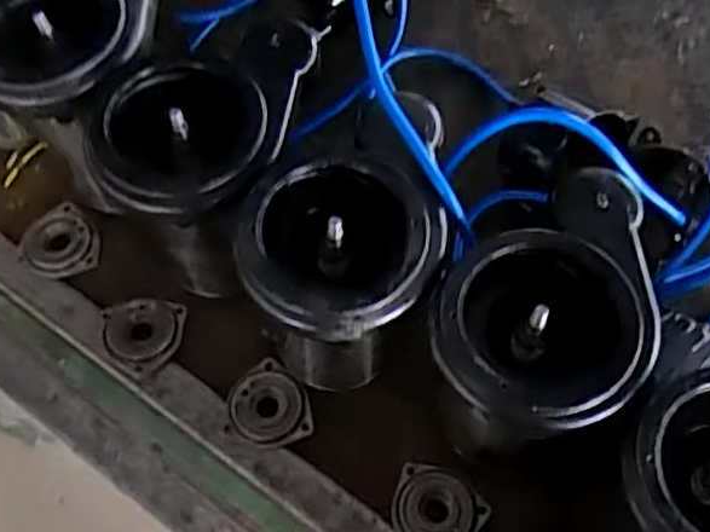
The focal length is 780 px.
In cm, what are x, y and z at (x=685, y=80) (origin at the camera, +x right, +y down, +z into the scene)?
(30.9, -17.4, 72.8)

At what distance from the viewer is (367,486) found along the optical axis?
1.865ft

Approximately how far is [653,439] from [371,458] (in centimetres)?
23.3

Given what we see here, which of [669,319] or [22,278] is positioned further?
[22,278]

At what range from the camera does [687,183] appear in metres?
0.562

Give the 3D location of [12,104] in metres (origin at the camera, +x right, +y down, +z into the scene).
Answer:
(-0.224, -0.106, 0.514)

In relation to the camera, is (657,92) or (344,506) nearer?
(344,506)

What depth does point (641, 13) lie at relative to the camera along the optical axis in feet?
2.491

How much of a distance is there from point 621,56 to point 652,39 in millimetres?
36

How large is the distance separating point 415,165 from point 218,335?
0.246 metres

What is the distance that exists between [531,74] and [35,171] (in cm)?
46.1

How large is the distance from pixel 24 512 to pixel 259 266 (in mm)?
1116

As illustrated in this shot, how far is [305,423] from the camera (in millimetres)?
584

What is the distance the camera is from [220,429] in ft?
1.934

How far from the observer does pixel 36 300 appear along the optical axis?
25.07 inches

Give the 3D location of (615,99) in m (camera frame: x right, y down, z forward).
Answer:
(0.241, -0.154, 0.722)

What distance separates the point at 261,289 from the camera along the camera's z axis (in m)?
0.448

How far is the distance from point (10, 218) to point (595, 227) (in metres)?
0.489

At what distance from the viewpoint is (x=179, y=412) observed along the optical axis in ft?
1.967

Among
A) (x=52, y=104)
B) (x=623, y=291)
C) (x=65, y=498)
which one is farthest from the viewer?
(x=65, y=498)

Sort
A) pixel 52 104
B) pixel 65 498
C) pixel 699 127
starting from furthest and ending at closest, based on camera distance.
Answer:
pixel 65 498 → pixel 699 127 → pixel 52 104

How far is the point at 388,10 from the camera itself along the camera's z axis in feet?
2.365
